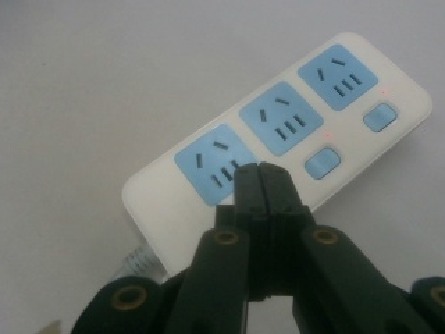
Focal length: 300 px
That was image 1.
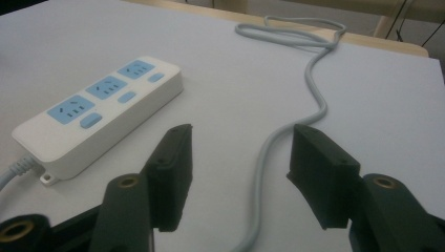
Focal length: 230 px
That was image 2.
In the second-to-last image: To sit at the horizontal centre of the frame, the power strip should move left.
